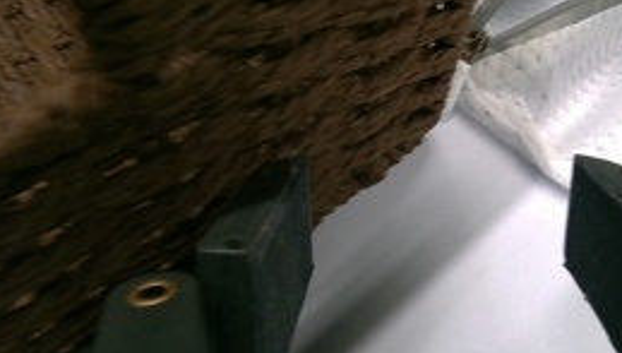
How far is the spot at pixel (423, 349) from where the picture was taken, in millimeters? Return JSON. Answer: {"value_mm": 122}
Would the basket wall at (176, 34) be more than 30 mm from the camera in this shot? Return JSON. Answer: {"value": true}
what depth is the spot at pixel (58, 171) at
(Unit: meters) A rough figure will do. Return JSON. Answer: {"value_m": 0.08}
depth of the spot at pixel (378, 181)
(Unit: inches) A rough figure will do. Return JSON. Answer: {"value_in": 6}
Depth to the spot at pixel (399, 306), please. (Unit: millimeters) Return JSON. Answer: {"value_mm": 129}
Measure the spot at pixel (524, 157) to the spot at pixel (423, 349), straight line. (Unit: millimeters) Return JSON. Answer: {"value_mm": 70}
